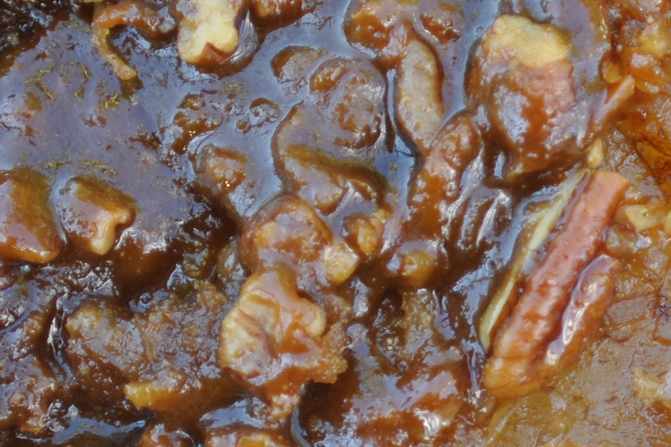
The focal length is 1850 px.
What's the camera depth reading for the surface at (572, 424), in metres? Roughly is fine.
0.19
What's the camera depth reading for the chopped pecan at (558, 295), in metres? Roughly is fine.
0.18
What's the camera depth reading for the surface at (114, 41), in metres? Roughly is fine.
0.19
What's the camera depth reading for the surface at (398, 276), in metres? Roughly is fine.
0.19
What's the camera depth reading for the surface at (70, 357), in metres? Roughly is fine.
0.19
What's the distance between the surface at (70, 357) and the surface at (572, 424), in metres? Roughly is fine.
0.05
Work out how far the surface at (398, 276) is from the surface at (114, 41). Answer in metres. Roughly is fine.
0.04
